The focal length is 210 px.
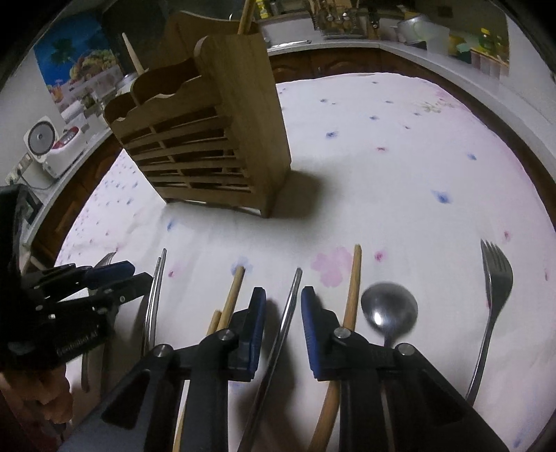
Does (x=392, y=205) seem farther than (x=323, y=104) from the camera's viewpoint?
No

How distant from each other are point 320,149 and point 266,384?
0.21 meters

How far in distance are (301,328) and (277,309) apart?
19 millimetres

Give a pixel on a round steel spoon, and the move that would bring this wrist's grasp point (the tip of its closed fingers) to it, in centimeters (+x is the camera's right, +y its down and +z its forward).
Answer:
(389, 309), offset (6.0, 0.4, -2.3)

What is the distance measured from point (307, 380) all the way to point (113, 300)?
0.14 metres

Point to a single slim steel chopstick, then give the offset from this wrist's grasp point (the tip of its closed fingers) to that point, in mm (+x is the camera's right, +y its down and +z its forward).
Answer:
[291, 296], offset (5, -2, -2)

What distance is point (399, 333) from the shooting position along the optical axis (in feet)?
0.32

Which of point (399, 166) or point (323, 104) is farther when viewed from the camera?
point (323, 104)

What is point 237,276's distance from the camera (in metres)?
0.14

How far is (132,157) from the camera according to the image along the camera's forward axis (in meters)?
0.17

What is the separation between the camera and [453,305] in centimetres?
9.5

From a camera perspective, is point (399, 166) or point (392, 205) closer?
point (392, 205)

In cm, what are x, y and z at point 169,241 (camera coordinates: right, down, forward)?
(-10.5, 0.2, 18.0)

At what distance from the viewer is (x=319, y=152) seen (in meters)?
0.20

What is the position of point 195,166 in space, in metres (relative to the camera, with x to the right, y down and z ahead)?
(-0.066, -0.055, 0.147)

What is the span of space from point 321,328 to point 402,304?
60mm

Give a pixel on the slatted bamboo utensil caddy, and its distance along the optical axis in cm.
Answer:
(209,146), 12.5 cm

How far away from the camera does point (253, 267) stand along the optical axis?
145 millimetres

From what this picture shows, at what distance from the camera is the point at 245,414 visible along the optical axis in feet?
0.29

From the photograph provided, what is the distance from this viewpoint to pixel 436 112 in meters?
0.21

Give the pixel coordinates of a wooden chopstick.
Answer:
(353, 285)
